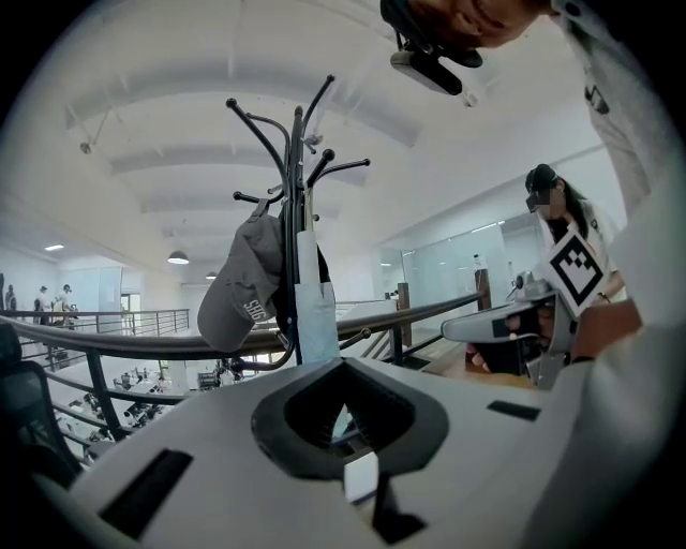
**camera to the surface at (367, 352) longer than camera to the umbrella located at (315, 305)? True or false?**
true

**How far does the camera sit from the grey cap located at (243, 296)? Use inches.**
The grey cap located at (243, 296) sits about 9.0 in away.

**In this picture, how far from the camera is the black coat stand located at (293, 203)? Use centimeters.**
It's roughly 31.6 cm from the lens.

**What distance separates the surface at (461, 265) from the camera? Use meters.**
Around 3.206 m.

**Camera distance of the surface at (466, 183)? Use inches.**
Somewhere near 62.9 in.

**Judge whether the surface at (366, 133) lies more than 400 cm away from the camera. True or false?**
false

